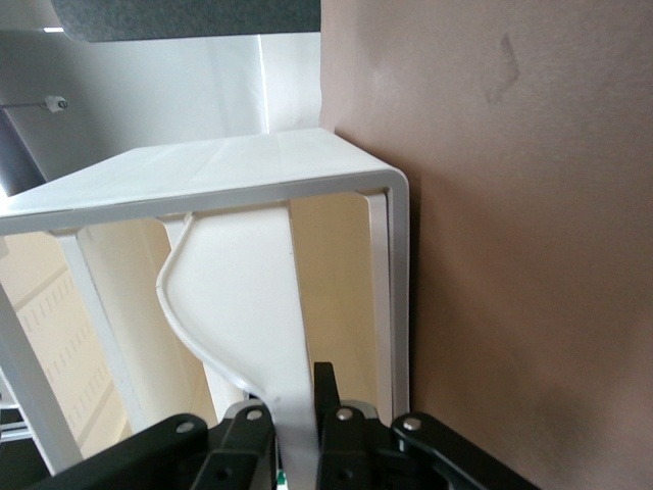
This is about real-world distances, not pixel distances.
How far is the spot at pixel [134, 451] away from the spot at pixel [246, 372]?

0.045 metres

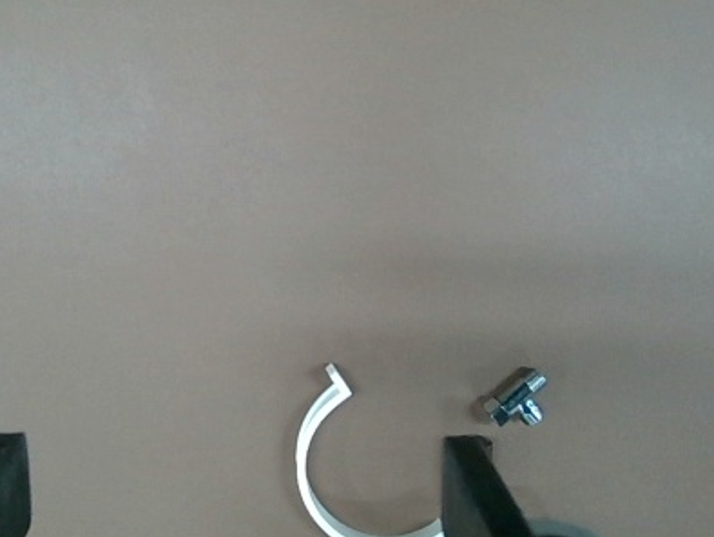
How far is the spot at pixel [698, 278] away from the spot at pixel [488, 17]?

0.304 metres

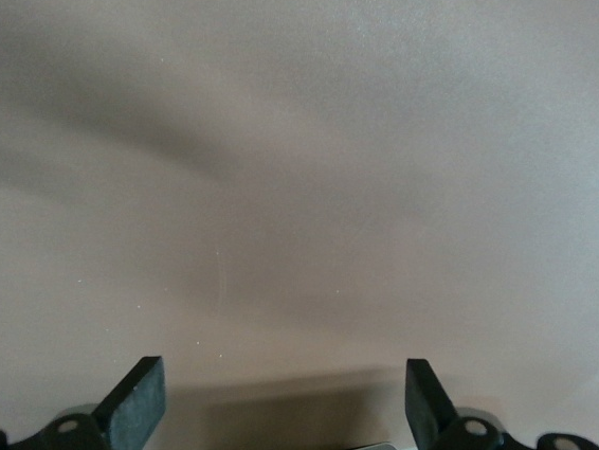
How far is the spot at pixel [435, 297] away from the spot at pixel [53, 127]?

0.302 metres

